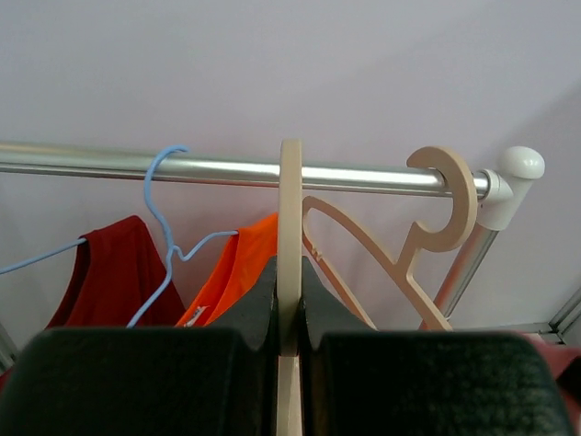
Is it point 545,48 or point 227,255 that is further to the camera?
point 545,48

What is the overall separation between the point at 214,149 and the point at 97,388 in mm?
451

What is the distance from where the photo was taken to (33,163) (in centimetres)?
21.7

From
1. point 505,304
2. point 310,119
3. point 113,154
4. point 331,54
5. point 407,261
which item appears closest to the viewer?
point 113,154

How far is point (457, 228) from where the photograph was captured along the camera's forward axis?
250 mm

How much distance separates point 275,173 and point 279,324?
0.541 ft

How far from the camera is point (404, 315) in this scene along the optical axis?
29.84 inches

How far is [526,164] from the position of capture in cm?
24.5

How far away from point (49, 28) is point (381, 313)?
69.1cm

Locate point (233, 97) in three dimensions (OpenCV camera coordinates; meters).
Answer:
(-0.068, -0.143, 0.426)

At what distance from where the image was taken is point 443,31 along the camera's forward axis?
16.28 inches

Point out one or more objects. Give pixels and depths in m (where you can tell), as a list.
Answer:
- wire hanger (171, 250)
- rail (227, 171): 0.233 m

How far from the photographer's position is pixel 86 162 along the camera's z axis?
21.9 centimetres

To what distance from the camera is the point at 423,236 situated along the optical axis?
0.28 m

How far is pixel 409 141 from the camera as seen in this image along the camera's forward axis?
1.625ft

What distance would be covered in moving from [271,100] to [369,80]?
0.12 meters

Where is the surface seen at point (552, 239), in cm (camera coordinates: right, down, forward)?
(49.8, 4.1, 67.1)

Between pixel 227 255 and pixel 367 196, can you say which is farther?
pixel 367 196
